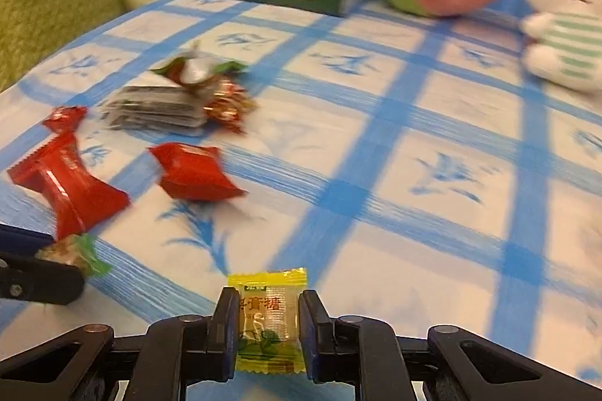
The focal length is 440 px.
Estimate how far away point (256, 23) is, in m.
0.460
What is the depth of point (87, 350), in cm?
7.8
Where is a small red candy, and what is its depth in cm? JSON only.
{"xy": [194, 176], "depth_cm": 23.4}
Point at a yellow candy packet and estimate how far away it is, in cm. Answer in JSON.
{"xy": [268, 346], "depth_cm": 12.9}
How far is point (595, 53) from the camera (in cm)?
32.3
